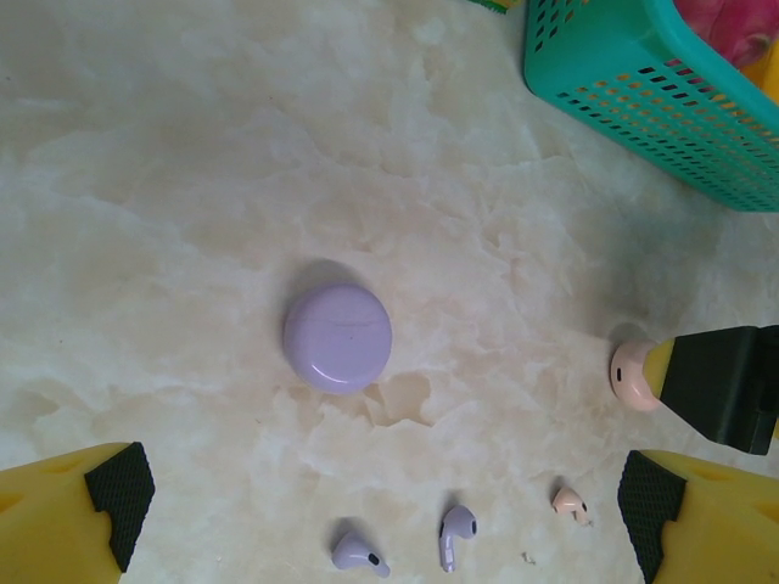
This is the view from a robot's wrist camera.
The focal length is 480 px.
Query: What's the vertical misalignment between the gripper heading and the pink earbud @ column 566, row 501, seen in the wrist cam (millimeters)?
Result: down 160mm
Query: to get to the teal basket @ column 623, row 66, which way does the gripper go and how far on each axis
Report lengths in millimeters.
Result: right 124mm; up 71mm; forward 207mm
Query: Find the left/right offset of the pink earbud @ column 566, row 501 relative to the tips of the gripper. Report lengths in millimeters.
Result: right 107mm
